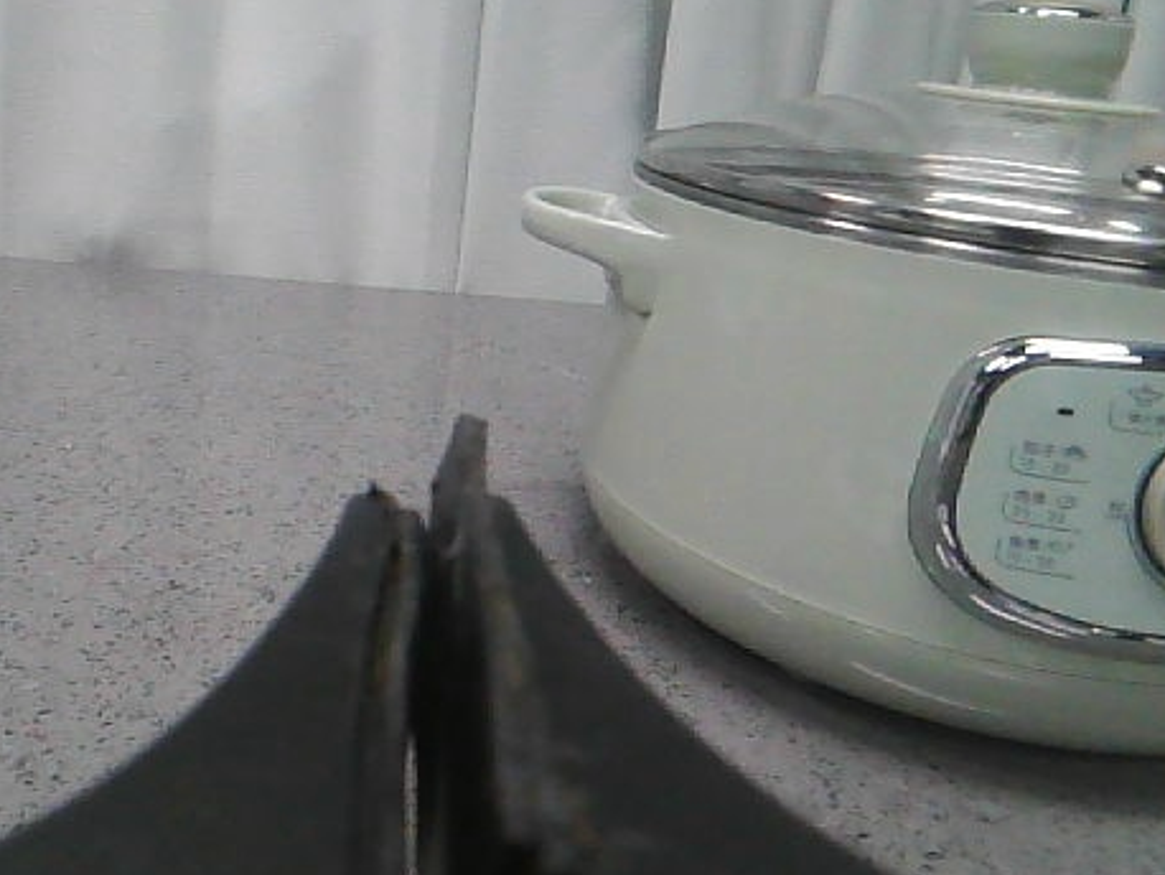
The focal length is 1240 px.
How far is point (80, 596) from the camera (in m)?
0.369
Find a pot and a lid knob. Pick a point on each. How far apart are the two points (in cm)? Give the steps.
Pot: at (924, 431), depth ≈ 30.2 cm
Lid knob: at (1036, 44), depth ≈ 37.3 cm
Gap in the image plane ≈ 12.3 cm
Depth gap = 37.3 - 30.2 = 7.1 cm
Distance = sqrt(gap in the image plane^2 + depth gap^2) = sqrt(12.3^2 + 7.1^2) = 14.2 cm
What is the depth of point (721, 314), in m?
0.340
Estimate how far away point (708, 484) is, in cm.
34.3
